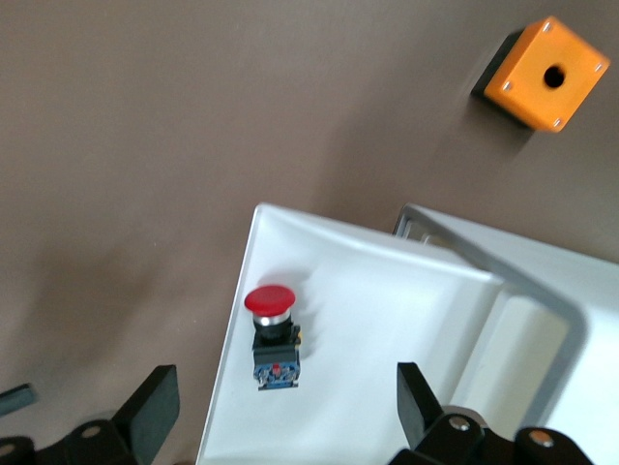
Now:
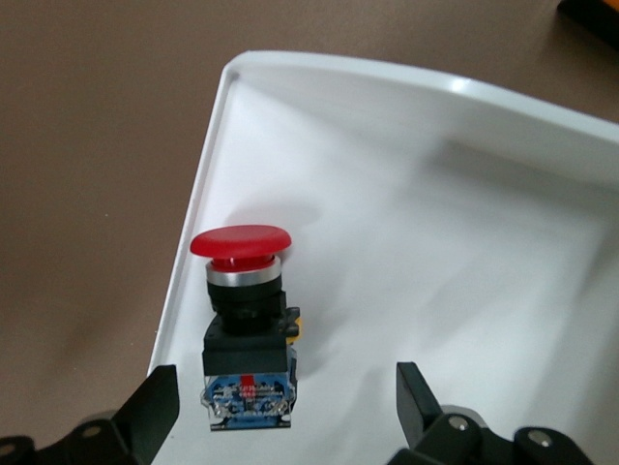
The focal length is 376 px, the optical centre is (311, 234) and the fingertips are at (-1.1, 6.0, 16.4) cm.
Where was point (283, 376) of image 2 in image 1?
[294, 363]
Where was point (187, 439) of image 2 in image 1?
[245, 394]
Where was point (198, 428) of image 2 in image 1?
[252, 389]
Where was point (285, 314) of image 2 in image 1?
[293, 331]
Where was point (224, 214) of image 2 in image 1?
[257, 278]
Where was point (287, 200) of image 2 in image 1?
[291, 269]
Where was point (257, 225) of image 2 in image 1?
[276, 286]
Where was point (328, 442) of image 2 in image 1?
[318, 392]
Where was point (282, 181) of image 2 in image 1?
[288, 260]
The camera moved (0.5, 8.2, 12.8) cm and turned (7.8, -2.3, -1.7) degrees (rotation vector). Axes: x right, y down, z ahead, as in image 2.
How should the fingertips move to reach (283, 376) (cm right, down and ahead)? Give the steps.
Same point in image 1: (294, 363)
Lens distortion: small
Without the rotation = (294, 363) rotated by (-7.8, 2.3, 1.7) degrees = (304, 423)
Disparity in y = 423 - 376 = 47 px
Pixels from centre = 423 - 234 = 189 px
Depth = (focal length * move down - pixels from centre * move ahead) / disparity = (376 * 8.2 - 189 * 12.8) / 47 = (3083.2 - 2419.2) / 47 = 664 / 47 = 14.1 cm
Right of the camera = (x - centre x) * depth / focal length = (283 - 311) * 14.1 / 376 = -1.1 cm
Down from the camera = (y - centre y) * depth / focal length = (376 - 234) * 14.1 / 376 = 5.3 cm
From the fingertips = (right, down, depth) - fingertips = (-1.1, 5.3, 14.1) - (-1.1, 6.0, 16.4) = (0.0, -0.7, -2.3) cm
If I closed now, would that point be between the fingertips? yes
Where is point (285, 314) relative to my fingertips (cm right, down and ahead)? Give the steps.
Same point in image 1: (293, 331)
Lens distortion: small
Without the rotation = (293, 331) rotated by (-7.8, 2.3, 1.7) degrees = (304, 387)
Disparity in y = 387 - 314 = 73 px
Pixels from centre = 387 - 234 = 153 px
Depth = (focal length * move down - pixels from centre * move ahead) / disparity = (376 * 8.2 - 153 * 12.8) / 73 = (3083.2 - 1958.4) / 73 = 1124.8 / 73 = 15.4 cm
Right of the camera = (x - centre x) * depth / focal length = (285 - 311) * 15.4 / 376 = -1.1 cm
Down from the camera = (y - centre y) * depth / focal length = (314 - 234) * 15.4 / 376 = 3.3 cm
From the fingertips = (right, down, depth) - fingertips = (-1.1, 3.3, 15.4) - (-1.1, 6.0, 16.4) = (0.0, -2.7, -1.0) cm
If I closed now, would that point be between the fingertips? no
